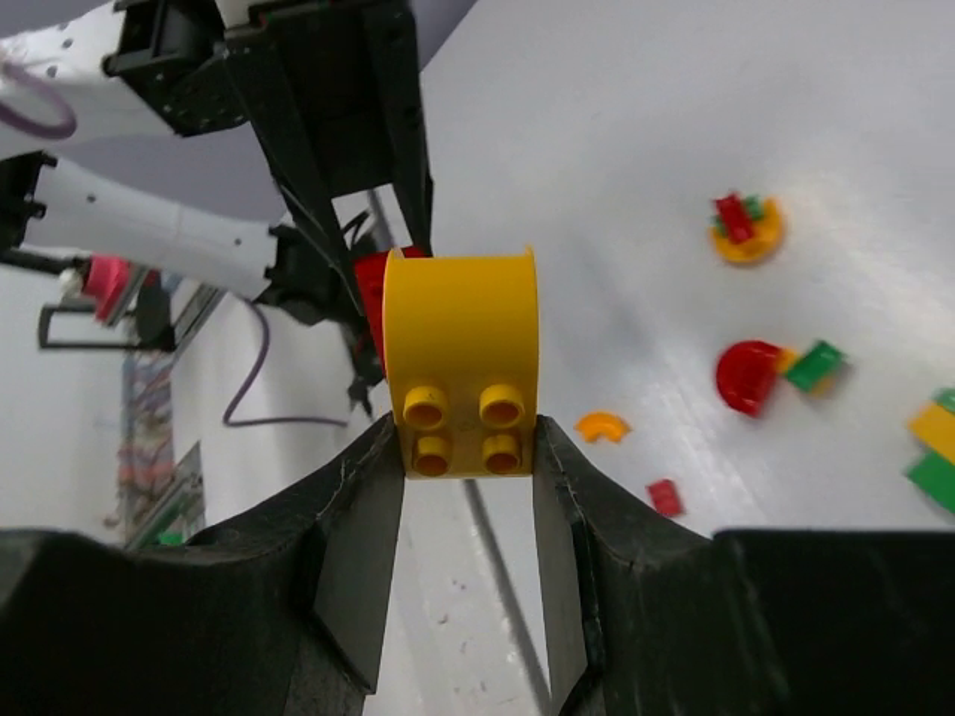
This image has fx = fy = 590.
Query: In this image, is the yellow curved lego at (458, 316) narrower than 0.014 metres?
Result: no
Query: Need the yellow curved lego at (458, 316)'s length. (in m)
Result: 0.051 metres
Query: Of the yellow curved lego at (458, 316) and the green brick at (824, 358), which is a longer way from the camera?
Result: the green brick
